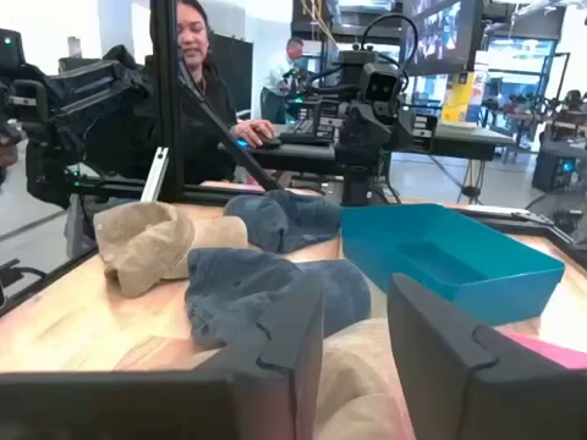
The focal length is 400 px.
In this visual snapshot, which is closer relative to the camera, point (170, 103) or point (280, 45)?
point (170, 103)

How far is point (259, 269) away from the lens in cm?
44.4

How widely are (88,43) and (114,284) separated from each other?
418.2 cm

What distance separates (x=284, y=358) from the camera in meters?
0.061

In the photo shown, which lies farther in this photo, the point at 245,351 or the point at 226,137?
the point at 226,137

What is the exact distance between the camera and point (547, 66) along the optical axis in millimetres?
4019

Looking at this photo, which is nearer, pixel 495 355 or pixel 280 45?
pixel 495 355

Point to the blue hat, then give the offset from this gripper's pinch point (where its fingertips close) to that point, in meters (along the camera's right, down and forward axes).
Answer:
[269, 287], offset (-0.043, 0.052, 0.313)

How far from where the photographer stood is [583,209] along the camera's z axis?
2.638 metres

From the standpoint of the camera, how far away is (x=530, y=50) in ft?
13.452

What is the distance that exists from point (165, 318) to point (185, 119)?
0.469m

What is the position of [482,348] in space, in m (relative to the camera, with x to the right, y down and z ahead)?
(0.031, 0.021, 0.062)

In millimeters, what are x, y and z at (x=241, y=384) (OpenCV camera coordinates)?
(-4, 14, 35)

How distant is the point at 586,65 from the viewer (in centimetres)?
391.0

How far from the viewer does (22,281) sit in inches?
18.09

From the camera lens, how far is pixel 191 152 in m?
0.865

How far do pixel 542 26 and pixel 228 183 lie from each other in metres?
4.731

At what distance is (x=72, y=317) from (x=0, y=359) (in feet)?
0.233
